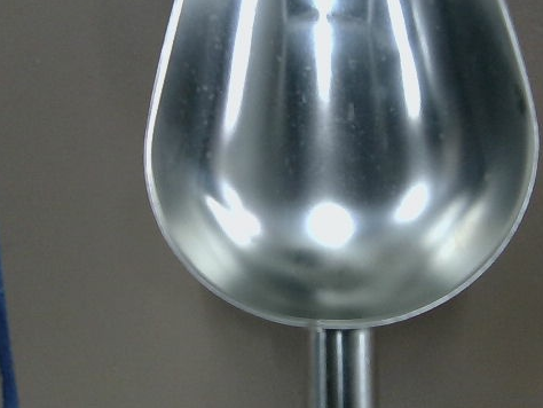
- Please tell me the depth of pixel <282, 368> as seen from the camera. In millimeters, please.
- 207mm.
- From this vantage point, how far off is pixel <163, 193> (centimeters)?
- 16.1cm.
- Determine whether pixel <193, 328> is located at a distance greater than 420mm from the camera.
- No.
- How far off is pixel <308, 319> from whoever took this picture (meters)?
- 0.141m.
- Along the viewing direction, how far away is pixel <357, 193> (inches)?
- 6.2in.
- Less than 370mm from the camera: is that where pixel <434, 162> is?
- Yes.
